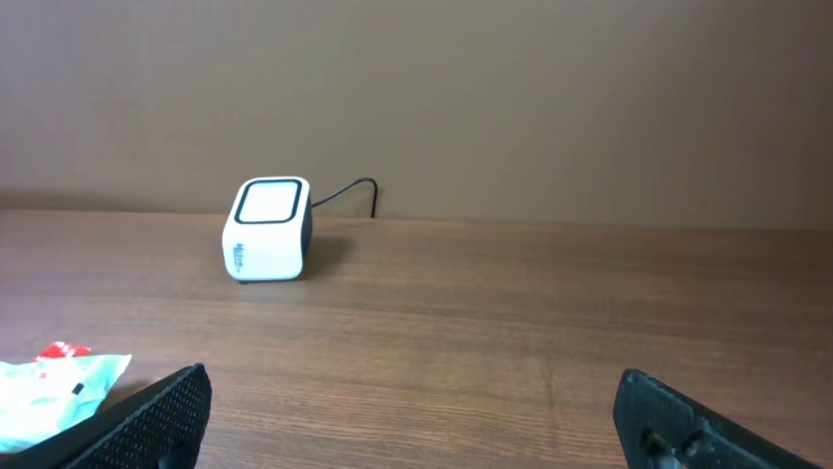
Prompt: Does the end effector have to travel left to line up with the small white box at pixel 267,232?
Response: yep

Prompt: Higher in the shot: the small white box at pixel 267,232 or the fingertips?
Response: the small white box at pixel 267,232

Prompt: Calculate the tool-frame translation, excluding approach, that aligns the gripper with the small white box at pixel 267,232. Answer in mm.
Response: left: 164 mm, down: 124 mm

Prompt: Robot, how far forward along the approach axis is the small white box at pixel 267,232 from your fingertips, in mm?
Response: 356 mm

